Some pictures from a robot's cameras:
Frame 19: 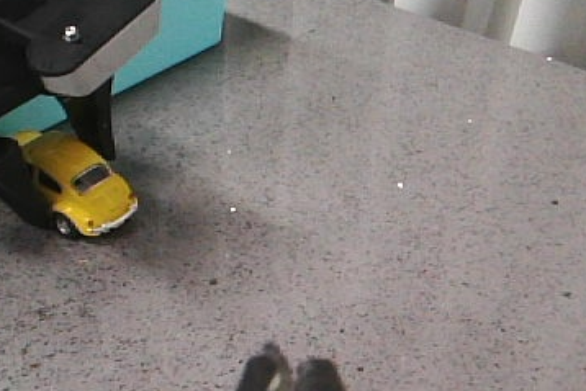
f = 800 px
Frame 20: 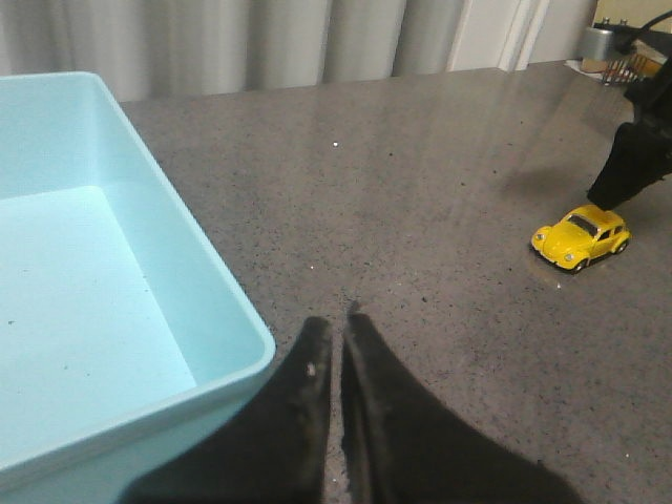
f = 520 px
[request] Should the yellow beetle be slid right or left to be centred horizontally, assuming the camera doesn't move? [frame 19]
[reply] right
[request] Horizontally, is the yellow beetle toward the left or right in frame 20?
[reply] right
